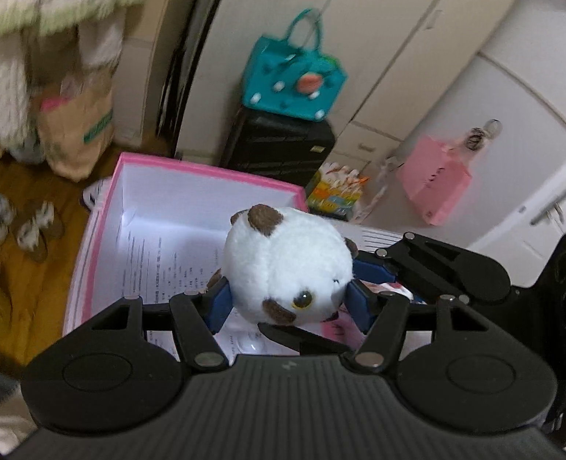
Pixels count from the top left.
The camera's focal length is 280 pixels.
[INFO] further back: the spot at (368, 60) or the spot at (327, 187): the spot at (327, 187)
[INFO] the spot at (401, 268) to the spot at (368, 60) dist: 38.1 inches
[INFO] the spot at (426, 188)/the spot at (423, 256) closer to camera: the spot at (423, 256)
